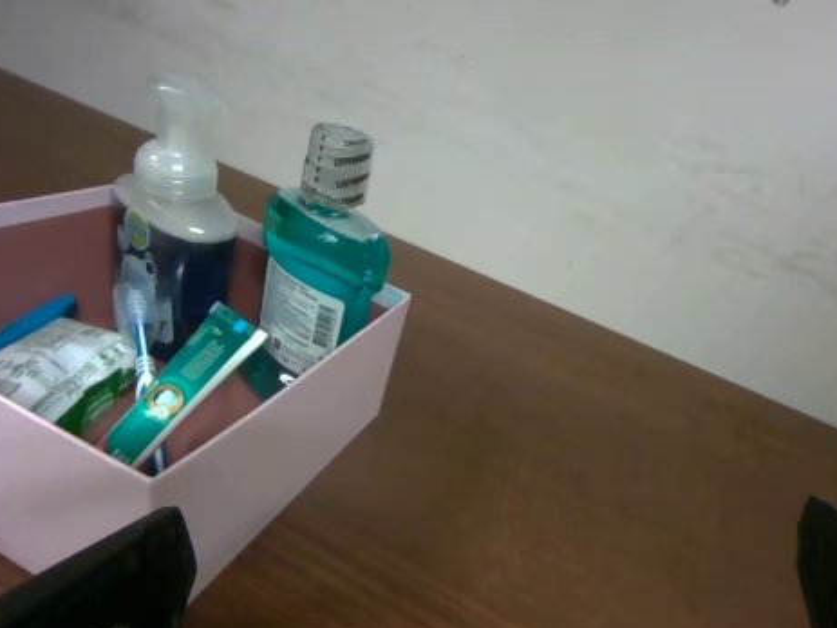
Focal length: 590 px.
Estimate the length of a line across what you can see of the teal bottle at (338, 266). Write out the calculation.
Real size ≈ 6.5 cm
Opposite edges: (270, 257), (385, 273)
Size in the image = √((385 - 270)² + (273 - 257)²) = 116 px
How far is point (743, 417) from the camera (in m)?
0.555
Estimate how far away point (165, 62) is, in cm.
68.3
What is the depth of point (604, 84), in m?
0.549
